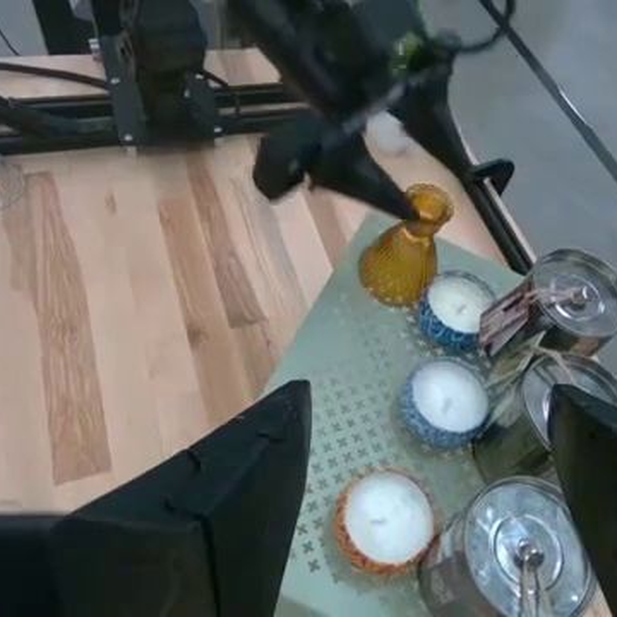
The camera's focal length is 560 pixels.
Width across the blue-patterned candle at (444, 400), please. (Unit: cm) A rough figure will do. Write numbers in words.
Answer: Six centimetres
